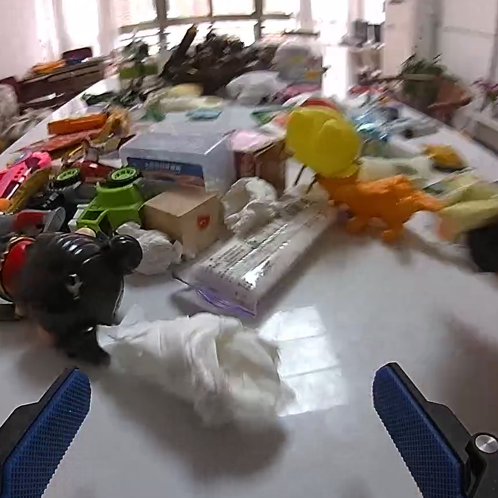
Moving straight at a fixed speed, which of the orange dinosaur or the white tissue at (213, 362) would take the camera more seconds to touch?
the orange dinosaur
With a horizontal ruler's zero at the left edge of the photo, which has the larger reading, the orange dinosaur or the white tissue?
the orange dinosaur
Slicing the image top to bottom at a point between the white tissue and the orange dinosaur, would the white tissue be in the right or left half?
left
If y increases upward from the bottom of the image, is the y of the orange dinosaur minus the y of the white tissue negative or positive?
positive
